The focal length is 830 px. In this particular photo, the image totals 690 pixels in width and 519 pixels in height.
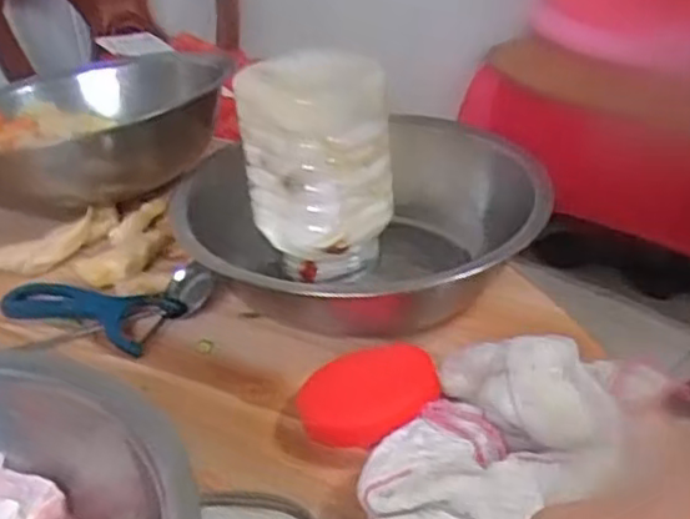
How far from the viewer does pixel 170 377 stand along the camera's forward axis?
0.567 m

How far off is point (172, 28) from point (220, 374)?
87.7 centimetres

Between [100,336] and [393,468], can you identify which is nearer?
[393,468]

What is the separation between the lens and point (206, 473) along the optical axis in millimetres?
499

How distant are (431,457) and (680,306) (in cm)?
145.1

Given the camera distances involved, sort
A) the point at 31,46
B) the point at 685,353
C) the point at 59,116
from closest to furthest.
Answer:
the point at 59,116 → the point at 31,46 → the point at 685,353

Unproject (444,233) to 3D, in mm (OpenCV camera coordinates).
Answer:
(84, -22, 699)

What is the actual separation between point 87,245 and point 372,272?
0.257 metres

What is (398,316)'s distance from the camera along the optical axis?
59.7 centimetres

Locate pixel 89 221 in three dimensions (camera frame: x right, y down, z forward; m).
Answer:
(-0.218, -0.032, 0.704)

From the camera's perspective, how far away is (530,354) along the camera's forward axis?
1.540ft

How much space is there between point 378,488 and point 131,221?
38.1 cm

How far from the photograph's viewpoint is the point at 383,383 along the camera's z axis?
0.496 metres

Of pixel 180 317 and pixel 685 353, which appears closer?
pixel 180 317

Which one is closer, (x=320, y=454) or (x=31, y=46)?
(x=320, y=454)

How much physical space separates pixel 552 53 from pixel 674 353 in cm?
66.7

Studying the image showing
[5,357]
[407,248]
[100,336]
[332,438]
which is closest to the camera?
[5,357]

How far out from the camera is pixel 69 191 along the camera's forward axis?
71.6 centimetres

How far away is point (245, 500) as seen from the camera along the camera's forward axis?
0.444m

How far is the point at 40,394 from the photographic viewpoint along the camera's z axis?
410mm

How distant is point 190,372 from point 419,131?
0.937 ft

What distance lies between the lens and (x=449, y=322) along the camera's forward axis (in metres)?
0.599

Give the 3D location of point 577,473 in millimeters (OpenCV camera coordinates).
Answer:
(123, 113, 438)
